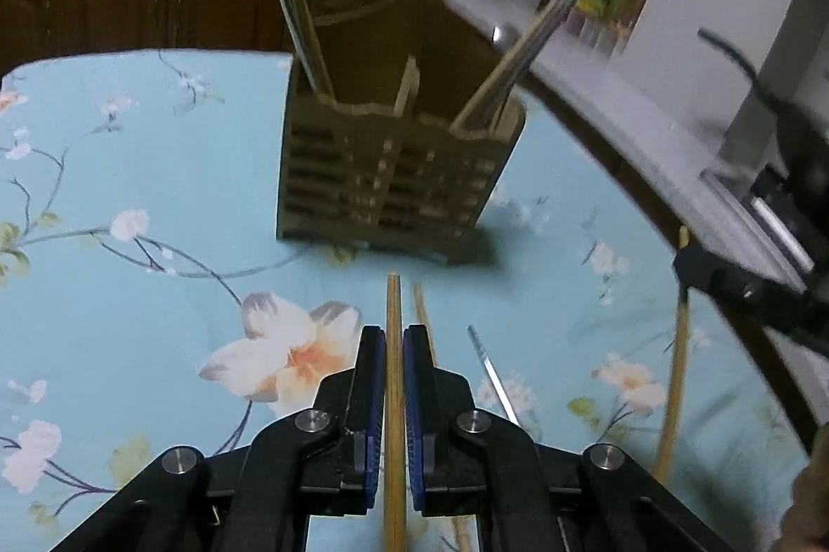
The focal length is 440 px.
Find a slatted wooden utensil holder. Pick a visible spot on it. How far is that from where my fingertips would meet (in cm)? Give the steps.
Where the fingertips would meet: pixel (388, 341), depth ≈ 13.1 cm
Slatted wooden utensil holder: pixel (373, 174), depth ≈ 27.9 cm
Forward = object depth − fingertip depth = 27.9 − 13.1 = 14.8 cm
Right of the fingertips ≈ -1.0 cm
Down from the fingertips ≈ -6.9 cm
Total distance = √(forward² + right² + down²) = √(14.8² + (-1.0)² + (-6.9)²) = 16.4 cm
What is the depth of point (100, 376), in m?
0.20
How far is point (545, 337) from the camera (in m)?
0.30
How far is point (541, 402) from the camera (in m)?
0.26
